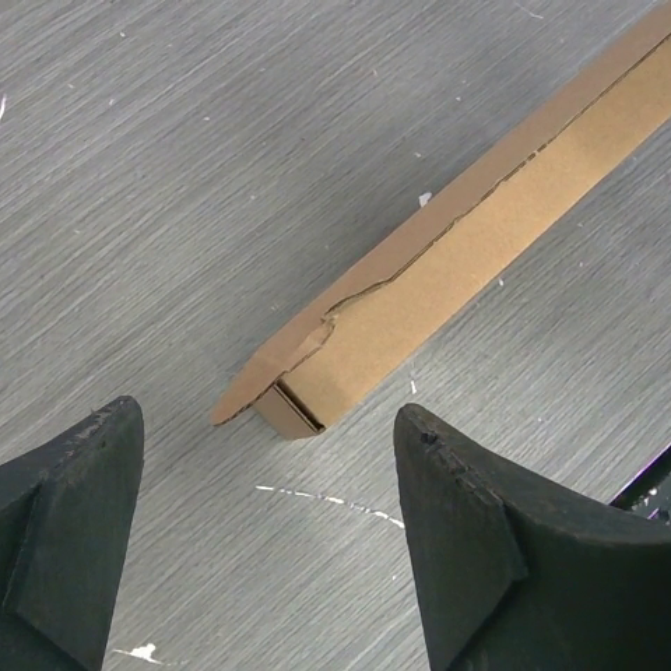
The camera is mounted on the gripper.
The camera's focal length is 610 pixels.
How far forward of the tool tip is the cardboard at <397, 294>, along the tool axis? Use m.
Moving straight along its axis, the tool tip reaches the level of the cardboard at <397, 294> after 0.051 metres.

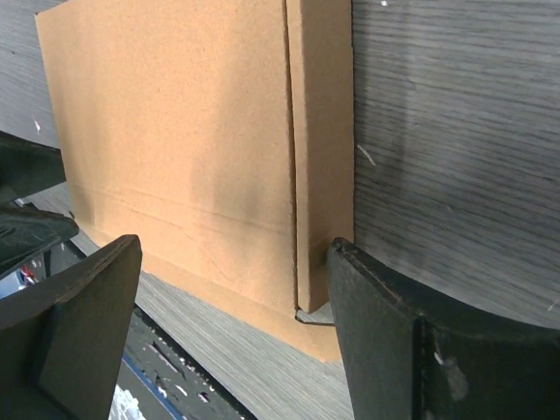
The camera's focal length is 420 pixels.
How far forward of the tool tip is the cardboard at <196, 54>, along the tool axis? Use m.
Moving straight along its axis, the tool tip reaches the level of the cardboard at <196, 54> after 0.059 metres.

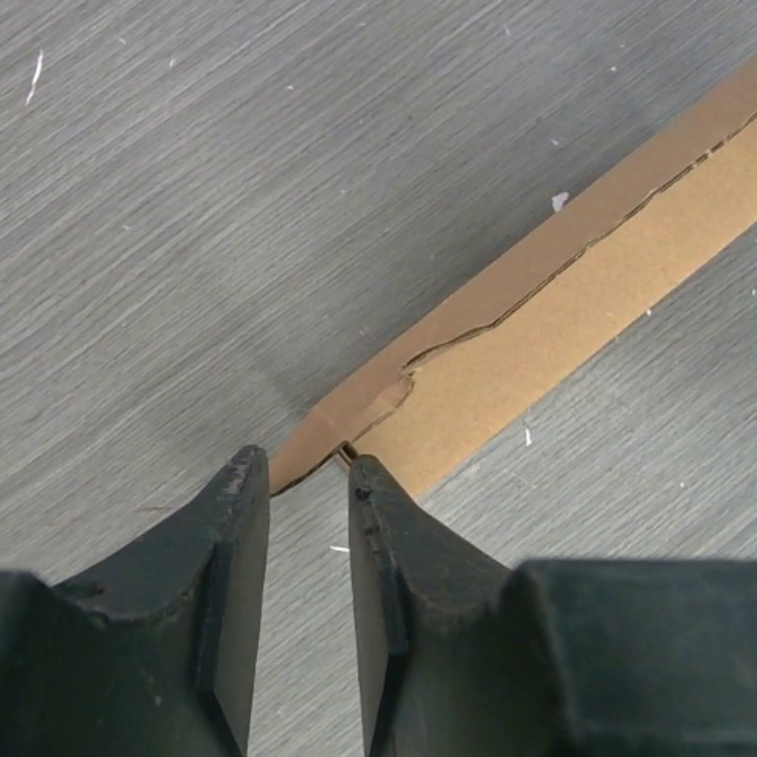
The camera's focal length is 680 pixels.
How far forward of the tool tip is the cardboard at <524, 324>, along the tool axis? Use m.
Moving straight along its axis, the tool tip reaches the level of the cardboard at <524, 324> after 0.034 metres.

